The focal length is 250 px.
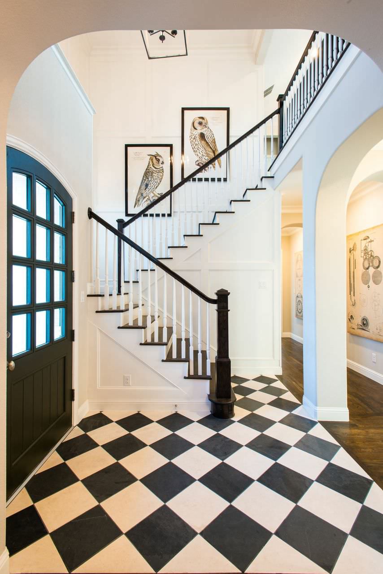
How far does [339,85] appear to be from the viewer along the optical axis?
6.60ft

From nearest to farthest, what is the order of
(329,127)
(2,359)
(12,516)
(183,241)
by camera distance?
(2,359), (12,516), (329,127), (183,241)

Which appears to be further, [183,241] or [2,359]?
[183,241]

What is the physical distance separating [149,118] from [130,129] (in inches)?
14.7

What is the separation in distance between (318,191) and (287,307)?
4472 millimetres

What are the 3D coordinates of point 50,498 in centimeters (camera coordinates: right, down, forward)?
(-85, 128, 149)

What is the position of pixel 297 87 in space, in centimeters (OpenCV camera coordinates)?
(129, -243, 301)

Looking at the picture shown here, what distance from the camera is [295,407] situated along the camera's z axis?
262 centimetres

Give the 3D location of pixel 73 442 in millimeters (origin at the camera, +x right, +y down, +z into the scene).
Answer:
(-977, 1289, 2047)

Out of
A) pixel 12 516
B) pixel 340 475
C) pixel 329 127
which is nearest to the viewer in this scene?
pixel 12 516

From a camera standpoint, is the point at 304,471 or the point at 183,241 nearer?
the point at 304,471

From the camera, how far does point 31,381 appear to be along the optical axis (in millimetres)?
1690

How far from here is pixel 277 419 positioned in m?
2.38

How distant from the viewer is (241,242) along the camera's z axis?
145 inches

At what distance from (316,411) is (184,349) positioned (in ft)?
4.58

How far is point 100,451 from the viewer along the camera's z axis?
6.34ft

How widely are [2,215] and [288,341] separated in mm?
5959

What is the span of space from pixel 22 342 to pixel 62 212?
3.79ft

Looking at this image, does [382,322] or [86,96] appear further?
[382,322]

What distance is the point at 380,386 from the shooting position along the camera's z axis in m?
3.22

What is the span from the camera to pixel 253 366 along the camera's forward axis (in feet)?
12.0

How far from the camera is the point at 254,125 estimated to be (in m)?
4.30

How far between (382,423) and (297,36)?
569 centimetres
